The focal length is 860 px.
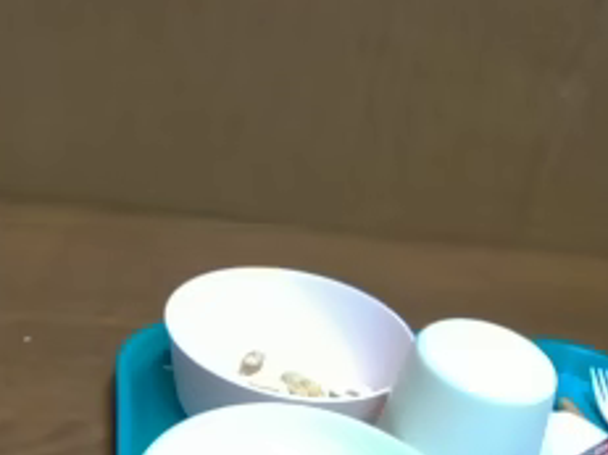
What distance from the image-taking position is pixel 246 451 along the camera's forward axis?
0.321 metres

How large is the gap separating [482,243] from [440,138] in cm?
9.6

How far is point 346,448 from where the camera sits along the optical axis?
0.327 meters

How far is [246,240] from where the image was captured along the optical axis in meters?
0.600

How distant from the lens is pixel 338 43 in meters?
0.590

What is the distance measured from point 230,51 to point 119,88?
0.077 m

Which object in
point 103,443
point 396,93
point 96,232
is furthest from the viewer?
point 396,93

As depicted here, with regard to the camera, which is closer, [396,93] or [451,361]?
[451,361]

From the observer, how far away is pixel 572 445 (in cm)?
37.8

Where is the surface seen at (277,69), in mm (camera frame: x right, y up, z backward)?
(-19, 104, -589)

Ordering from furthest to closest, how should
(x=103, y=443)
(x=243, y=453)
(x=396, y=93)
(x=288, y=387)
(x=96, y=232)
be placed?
(x=396, y=93), (x=96, y=232), (x=288, y=387), (x=103, y=443), (x=243, y=453)

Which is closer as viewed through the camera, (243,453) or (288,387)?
(243,453)

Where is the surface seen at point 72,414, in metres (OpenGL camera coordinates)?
(-0.108, -0.087, -0.387)

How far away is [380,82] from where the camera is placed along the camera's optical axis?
608 millimetres

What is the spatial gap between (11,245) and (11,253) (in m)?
0.012

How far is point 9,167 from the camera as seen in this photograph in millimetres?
580

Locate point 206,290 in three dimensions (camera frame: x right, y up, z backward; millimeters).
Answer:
(-49, -32, -424)

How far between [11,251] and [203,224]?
0.142 meters

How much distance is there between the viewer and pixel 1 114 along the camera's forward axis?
56.4 centimetres

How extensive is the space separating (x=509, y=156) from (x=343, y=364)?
0.293m

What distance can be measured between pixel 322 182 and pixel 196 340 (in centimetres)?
24.3

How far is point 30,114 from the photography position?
1.863ft
